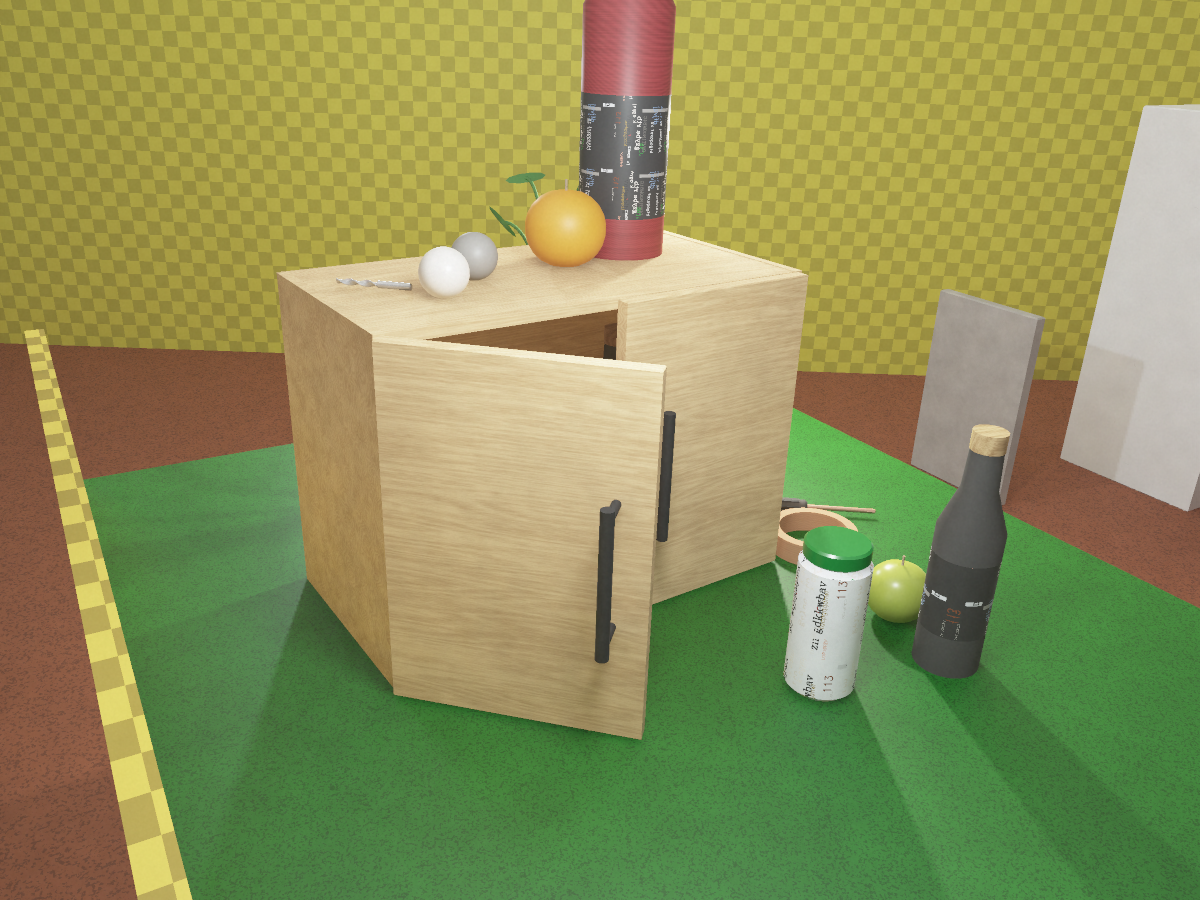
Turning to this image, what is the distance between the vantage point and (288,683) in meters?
0.864

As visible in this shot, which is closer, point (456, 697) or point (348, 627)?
point (456, 697)

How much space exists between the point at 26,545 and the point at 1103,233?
370.8cm

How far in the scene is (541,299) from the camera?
843 mm

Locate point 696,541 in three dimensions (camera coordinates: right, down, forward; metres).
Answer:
(0.097, 0.092, 0.999)

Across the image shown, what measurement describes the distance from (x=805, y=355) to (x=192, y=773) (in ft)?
11.239

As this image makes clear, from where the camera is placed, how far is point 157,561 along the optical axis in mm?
1046

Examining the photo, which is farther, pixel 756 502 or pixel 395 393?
pixel 756 502

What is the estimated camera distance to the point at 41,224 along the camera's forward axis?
3772 millimetres

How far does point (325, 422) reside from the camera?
34.19 inches

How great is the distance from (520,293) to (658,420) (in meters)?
0.228

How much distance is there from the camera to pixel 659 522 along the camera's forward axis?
913 mm

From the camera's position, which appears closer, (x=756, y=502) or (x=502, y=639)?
(x=502, y=639)

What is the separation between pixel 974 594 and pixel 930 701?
0.101 m

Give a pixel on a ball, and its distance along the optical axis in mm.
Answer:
[477, 254], 868 mm

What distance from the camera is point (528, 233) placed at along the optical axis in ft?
3.054

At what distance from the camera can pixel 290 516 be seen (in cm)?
114.8

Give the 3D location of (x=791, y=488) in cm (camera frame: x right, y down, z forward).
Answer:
(24.3, 4.9, 126.0)
